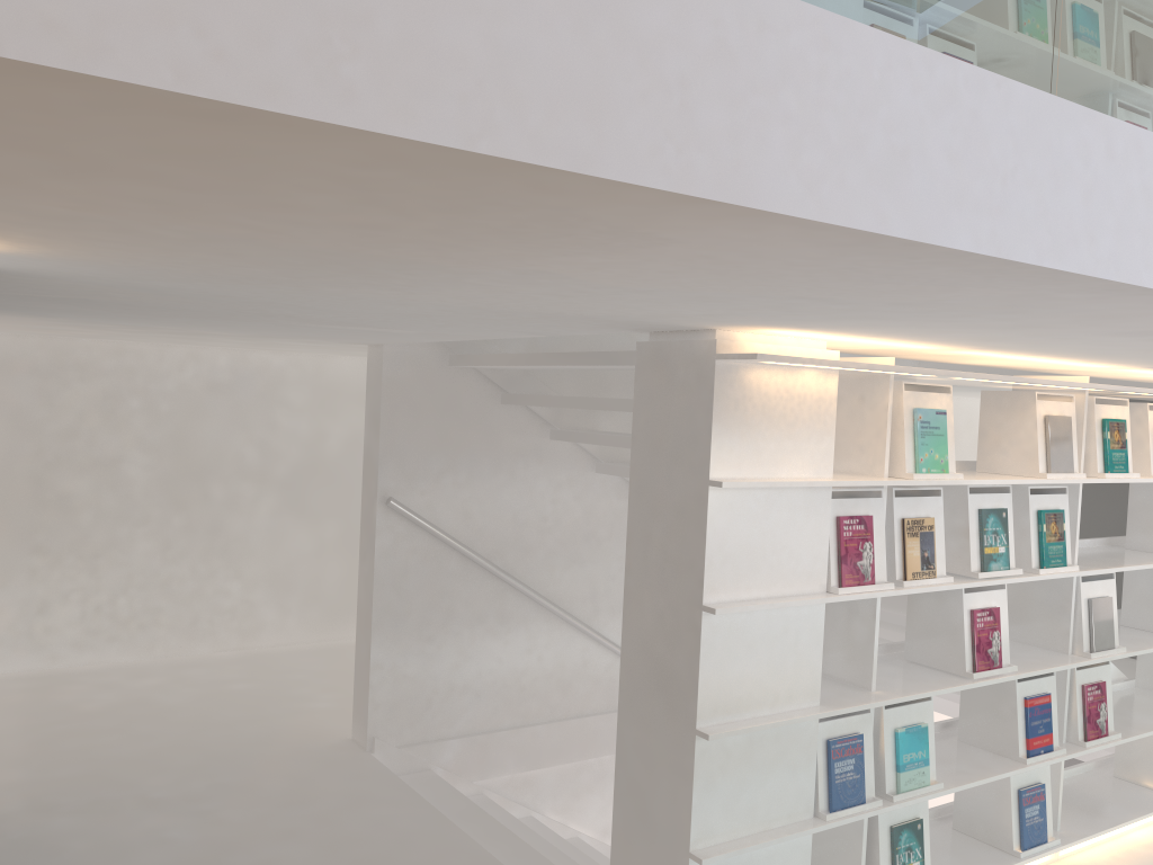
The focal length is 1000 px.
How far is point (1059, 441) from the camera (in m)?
3.474
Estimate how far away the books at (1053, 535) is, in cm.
349.9
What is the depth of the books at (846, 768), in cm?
295.8
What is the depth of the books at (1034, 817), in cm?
352.6
